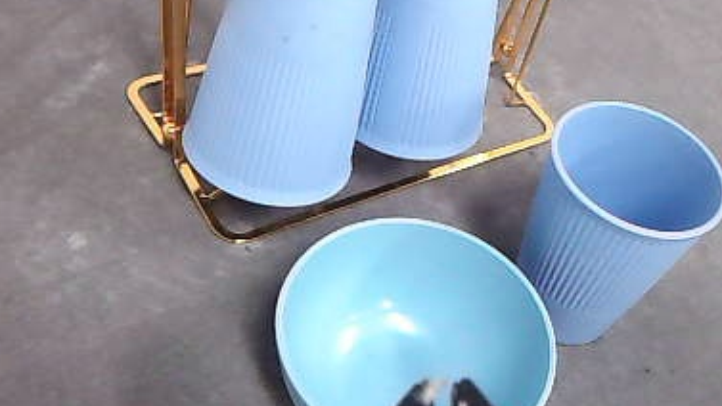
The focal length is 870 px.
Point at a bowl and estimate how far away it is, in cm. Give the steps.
Position in the image: (393, 305)
Endpoints: (278, 351), (547, 312)
Apparent size = sqrt((547 - 278)^2 + (351 - 312)^2) = 272 px
Actual size ≈ 11.9 cm
Distance = focal length * actual size / apparent size = 870 * 11.9 / 272 = 38.1 cm
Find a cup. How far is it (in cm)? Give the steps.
Position in the image: (631, 192)
Endpoints: (550, 158), (662, 275)
Apparent size = sqrt((662 - 550)^2 + (275 - 158)^2) = 162 px
Actual size ≈ 7.5 cm
Distance = focal length * actual size / apparent size = 870 * 7.5 / 162 = 40.3 cm
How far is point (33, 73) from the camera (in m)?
0.480
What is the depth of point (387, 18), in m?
0.405
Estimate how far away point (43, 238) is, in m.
0.413
